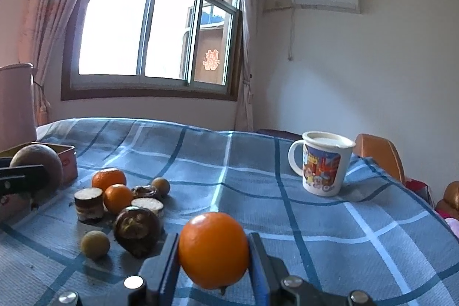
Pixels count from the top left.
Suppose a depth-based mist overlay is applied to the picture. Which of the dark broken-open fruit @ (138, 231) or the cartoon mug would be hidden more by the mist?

The cartoon mug

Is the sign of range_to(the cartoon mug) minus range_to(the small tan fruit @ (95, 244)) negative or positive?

Positive

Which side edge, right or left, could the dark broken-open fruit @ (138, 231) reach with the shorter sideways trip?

Left

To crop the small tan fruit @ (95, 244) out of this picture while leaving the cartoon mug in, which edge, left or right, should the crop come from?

Left

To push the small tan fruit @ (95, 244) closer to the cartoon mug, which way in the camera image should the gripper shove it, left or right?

Right

